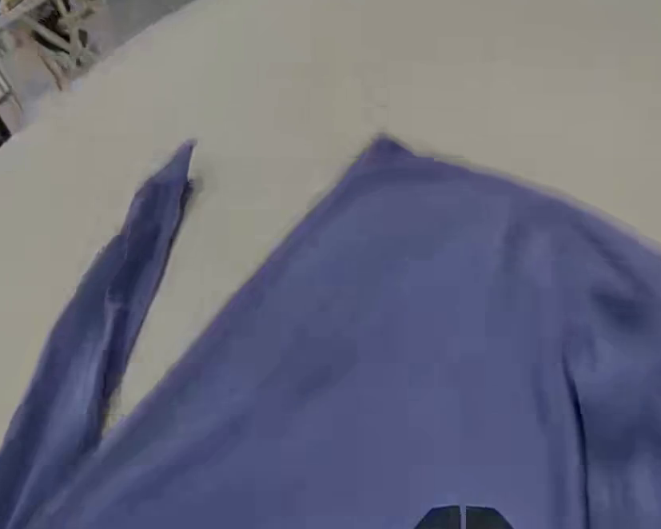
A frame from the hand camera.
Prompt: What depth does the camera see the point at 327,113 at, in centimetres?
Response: roughly 45.8 cm

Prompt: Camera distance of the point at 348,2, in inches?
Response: roughly 28.3 in

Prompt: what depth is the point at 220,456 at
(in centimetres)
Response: roughly 24.5 cm

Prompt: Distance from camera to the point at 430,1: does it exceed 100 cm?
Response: no

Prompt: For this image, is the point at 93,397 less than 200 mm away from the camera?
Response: no

